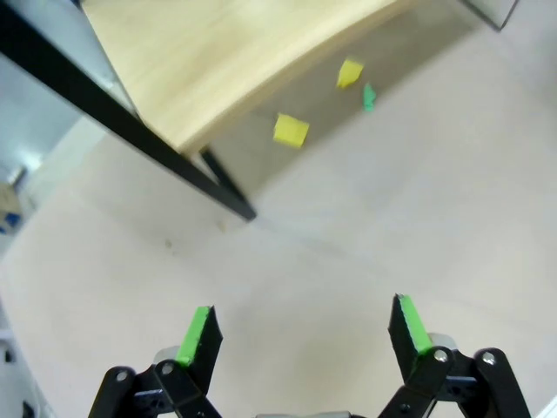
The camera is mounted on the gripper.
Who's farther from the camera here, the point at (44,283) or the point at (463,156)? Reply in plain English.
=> As for the point at (44,283) and the point at (463,156), the farther away is the point at (44,283).
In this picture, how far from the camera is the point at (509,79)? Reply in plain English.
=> The point at (509,79) appears at a camera distance of 290 mm.
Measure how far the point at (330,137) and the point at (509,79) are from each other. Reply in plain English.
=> A straight line from the point at (330,137) to the point at (509,79) would be 251 mm long.
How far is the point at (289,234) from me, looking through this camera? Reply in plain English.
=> Seen from the camera, the point at (289,234) lies at a depth of 303 mm.
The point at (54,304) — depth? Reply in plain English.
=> The estimated depth of the point at (54,304) from the camera is 332 mm.
